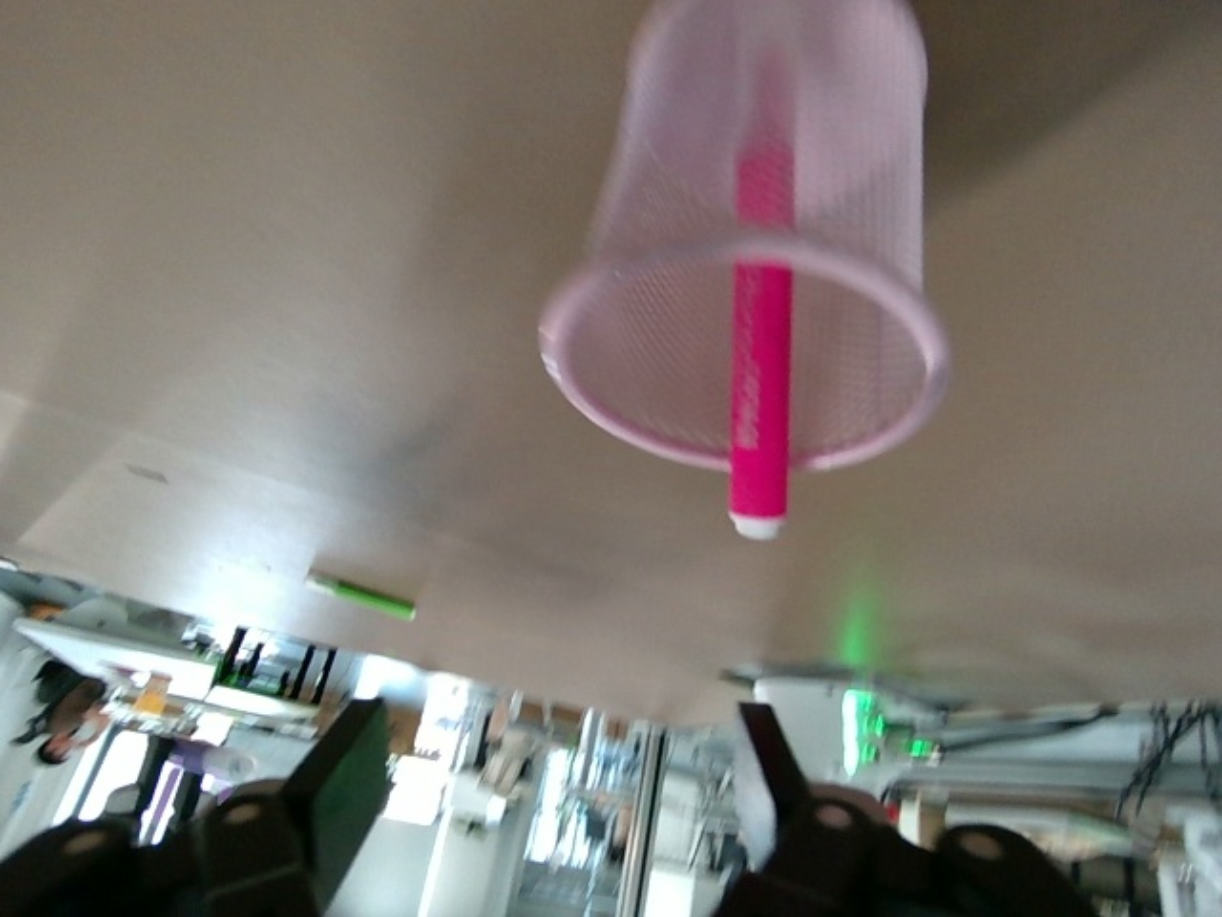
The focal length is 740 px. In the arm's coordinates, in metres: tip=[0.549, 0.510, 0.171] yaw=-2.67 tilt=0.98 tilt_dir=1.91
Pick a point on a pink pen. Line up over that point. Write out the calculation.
Pink pen: pixel (758, 325)
Spot straight below the gripper: (635, 391)
Offset right in the image ≈ 0.027 m
Offset up in the image ≈ 0.055 m
Image right, in the arm's axes = (cos(yaw), sin(yaw)) = (cos(-2.67), sin(-2.67)) = (-0.891, -0.454)
Image up, in the arm's axes = (-sin(yaw), cos(yaw)) = (0.454, -0.891)
Move = offset right × image right + offset up × image up = 0.027 × (-0.891, -0.454) + 0.055 × (0.454, -0.891) = (0.001, -0.061) m
Target = tip + move = (0.549, 0.510) + (0.001, -0.061) = (0.550, 0.449) m
Distance to move = √(0.001² + (-0.061)²) = 0.061 m
Lined up before moving (within 0.02 m)? 0.061 ≥ 0.02, so no
